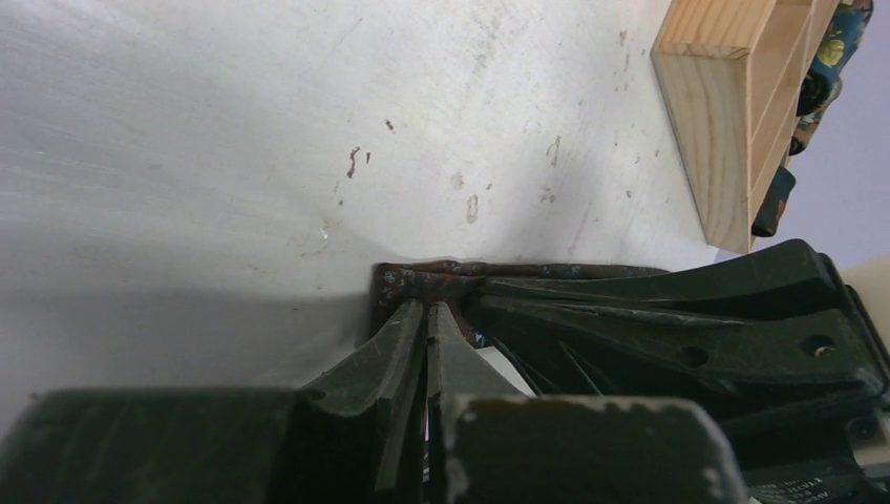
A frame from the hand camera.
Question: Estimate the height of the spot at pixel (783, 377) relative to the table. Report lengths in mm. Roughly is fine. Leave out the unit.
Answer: 111

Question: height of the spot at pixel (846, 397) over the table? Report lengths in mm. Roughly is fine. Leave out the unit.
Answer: 125

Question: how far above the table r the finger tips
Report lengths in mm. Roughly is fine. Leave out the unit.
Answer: 17

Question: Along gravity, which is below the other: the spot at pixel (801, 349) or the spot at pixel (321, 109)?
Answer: spot at pixel (321, 109)

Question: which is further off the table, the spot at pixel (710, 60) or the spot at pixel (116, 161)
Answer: spot at pixel (710, 60)

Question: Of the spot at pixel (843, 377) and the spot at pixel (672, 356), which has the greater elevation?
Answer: spot at pixel (843, 377)

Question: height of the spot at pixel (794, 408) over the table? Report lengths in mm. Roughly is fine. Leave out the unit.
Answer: 116

